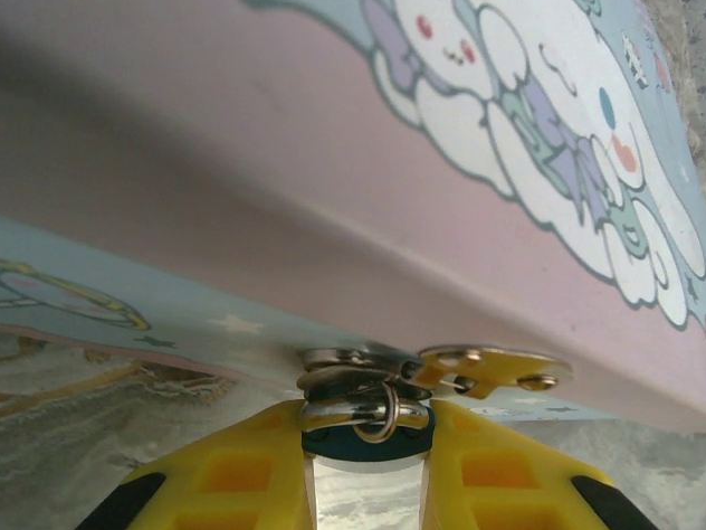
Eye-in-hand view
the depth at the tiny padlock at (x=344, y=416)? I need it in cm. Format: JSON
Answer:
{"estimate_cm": 8}
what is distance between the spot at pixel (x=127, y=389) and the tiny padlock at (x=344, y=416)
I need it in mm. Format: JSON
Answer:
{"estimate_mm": 56}
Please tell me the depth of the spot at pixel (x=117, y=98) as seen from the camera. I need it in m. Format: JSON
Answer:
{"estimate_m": 0.03}
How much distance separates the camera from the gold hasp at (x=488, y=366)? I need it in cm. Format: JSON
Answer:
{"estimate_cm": 7}
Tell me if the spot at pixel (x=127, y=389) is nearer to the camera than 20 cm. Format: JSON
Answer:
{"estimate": true}
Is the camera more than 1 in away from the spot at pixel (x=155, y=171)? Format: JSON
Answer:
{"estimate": true}
